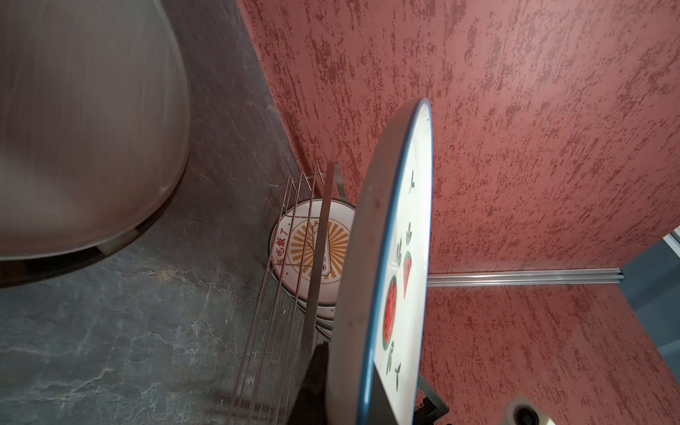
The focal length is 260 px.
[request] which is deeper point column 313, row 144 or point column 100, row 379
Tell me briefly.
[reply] Looks like point column 313, row 144.
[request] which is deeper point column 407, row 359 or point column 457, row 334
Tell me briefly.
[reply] Looks like point column 457, row 334.
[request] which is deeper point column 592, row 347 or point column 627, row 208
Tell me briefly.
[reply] Looks like point column 592, row 347.
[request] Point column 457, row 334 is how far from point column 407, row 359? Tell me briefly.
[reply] Best guess: 79.7 centimetres.
